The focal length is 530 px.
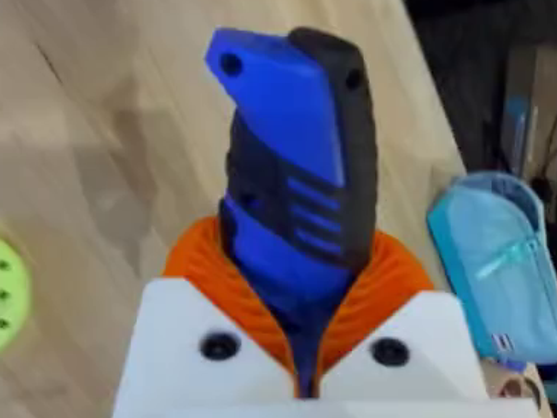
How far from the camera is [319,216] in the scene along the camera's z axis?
0.549 ft

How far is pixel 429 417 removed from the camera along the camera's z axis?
10.7cm

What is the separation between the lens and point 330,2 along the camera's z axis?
0.470m

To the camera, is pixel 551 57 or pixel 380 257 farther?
pixel 551 57

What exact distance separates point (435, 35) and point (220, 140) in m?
1.529

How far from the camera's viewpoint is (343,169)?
0.163m

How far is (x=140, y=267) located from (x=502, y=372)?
42.4 centimetres

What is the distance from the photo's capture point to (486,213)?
518 mm

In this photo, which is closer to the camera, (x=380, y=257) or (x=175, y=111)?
(x=380, y=257)

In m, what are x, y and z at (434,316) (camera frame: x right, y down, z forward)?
(0.042, 0.029, 0.141)

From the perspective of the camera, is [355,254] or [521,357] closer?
[355,254]

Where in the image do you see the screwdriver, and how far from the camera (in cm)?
[297, 175], 16.6 cm

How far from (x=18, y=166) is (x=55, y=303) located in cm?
9.9

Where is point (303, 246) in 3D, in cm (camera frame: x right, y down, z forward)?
(0.8, 1.2, 17.1)

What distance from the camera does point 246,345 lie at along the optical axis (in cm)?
13.1

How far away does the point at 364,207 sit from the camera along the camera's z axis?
6.60 inches

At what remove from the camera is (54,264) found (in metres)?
0.374

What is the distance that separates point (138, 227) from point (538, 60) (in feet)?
5.999
